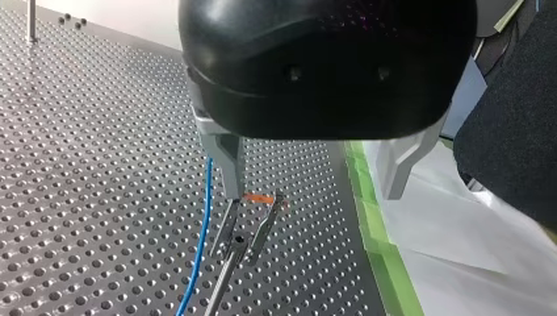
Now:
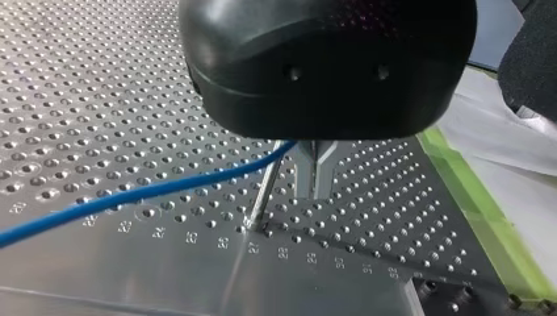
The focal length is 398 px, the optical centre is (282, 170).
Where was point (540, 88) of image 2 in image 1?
[488, 165]
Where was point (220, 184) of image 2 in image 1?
[173, 303]
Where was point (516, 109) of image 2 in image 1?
[467, 182]
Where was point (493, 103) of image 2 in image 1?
[446, 176]
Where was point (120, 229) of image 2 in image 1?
out of view
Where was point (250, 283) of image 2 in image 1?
out of view
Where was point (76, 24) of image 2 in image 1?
[61, 121]
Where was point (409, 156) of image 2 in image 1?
[349, 254]
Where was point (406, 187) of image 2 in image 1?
[341, 291]
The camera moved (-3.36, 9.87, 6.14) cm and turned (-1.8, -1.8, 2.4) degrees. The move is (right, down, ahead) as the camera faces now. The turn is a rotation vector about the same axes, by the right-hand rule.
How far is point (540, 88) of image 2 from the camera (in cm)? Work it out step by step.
Match in image 1: (488, 165)
Lens distortion: small
Corrected for the turn = (488, 165) rotated by (1.8, 1.8, -2.4) degrees = (504, 143)
Parallax in y = 143 - 88 = 55 px
Pixels from centre = 143 - 170 = -27 px
Depth = (focal length * move down - pixels from centre * move ahead) / parallax = (398 * 9.87 - (-27) * 6.14) / 55 = (3928.26 - (-165.78)) / 55 = 4094.04 / 55 = 74.4 cm
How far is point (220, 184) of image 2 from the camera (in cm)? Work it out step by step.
Match in image 1: (173, 303)
Lens distortion: small
Corrected for the turn = (173, 303) rotated by (1.8, 1.8, -2.4) degrees = (193, 292)
Parallax in y = 292 - 184 = 108 px
Pixels from centre = 292 - 170 = 122 px
Depth = (focal length * move down - pixels from centre * move ahead) / parallax = (398 * 9.87 - 122 * 6.14) / 108 = (3928.26 - 749.08) / 108 = 3179.18 / 108 = 29.4 cm
